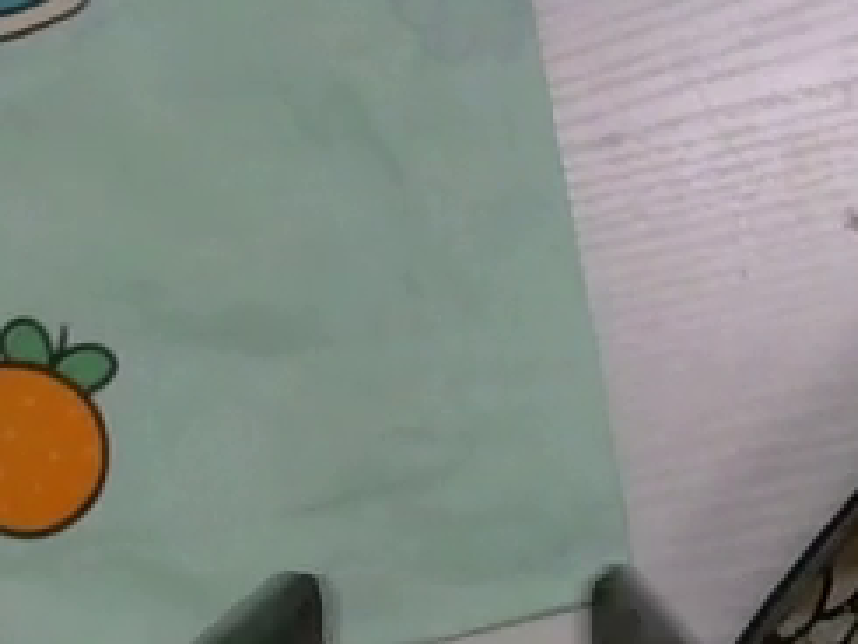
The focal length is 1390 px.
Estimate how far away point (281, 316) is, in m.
0.26
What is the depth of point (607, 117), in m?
0.25
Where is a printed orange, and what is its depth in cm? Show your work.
Pixel: (19, 421)
Edge pixels: (15, 533), (30, 320)
Apparent size = sqrt((30 - 15)^2 + (533 - 320)^2) = 214 px
Physical size ≈ 4.1 cm
Distance from the camera = focal length * physical size / apparent size = 1390 * 4.1 / 214 = 26.6 cm
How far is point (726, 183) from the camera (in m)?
0.25
